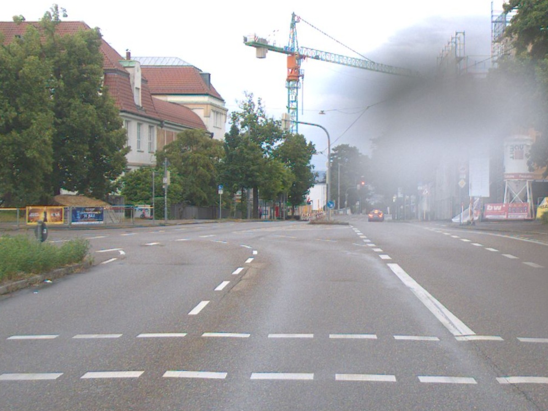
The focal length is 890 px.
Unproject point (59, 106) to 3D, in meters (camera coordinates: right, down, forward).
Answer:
(-14.41, -6.40, 61.41)

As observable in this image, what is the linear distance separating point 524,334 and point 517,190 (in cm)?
6247

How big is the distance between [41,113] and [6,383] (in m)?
48.6

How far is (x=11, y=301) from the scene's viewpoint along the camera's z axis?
1349 centimetres

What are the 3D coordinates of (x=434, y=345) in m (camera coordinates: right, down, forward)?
(1.67, 1.39, 9.15)

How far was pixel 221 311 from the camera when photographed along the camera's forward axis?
1188 centimetres

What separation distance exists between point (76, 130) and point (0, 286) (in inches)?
1777

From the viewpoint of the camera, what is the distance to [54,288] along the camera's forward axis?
15449 millimetres

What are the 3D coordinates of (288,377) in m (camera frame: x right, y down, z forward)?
(0.13, 1.38, 7.54)

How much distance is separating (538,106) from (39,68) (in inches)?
1125

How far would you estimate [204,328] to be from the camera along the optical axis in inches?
409

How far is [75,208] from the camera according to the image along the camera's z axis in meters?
47.5

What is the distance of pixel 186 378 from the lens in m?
7.42

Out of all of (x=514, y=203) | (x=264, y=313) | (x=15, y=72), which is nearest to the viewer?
(x=264, y=313)

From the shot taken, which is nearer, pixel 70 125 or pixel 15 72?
pixel 15 72

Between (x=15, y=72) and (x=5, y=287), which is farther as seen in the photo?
(x=15, y=72)

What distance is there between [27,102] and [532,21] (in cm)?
2824

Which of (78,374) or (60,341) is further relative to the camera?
(60,341)

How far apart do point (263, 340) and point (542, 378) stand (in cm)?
314

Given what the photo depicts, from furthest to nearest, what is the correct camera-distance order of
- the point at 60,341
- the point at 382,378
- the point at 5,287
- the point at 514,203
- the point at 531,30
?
the point at 514,203
the point at 531,30
the point at 5,287
the point at 60,341
the point at 382,378

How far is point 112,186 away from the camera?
65.3 meters

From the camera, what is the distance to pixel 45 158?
53.6 meters

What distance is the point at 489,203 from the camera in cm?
7031
